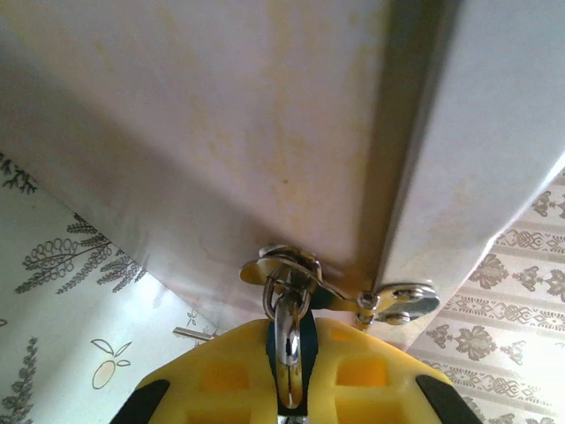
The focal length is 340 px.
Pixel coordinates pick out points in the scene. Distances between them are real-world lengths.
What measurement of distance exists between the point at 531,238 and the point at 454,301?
0.182 m

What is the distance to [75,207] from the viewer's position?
8.0cm

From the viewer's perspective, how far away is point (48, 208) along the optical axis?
76 millimetres

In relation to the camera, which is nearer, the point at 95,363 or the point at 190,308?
the point at 95,363

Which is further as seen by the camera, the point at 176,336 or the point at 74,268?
the point at 176,336

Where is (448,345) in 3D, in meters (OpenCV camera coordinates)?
(0.318, 0.261, 0.669)

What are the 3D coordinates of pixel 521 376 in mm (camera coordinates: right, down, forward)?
(441, 307, 637)

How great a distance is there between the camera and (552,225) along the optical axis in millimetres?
626

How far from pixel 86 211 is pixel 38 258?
0.014m

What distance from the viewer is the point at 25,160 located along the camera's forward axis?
0.065m

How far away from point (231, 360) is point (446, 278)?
48 mm

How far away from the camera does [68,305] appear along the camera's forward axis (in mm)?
84

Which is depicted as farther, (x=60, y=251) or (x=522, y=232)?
(x=522, y=232)

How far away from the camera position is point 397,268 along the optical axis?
0.072m

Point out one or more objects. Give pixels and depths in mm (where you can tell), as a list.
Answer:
- metal hasp (340, 296)
- padlock (286, 340): 69 mm

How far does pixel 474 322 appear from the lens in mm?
657

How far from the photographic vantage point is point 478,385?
655mm

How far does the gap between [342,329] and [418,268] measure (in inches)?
1.00
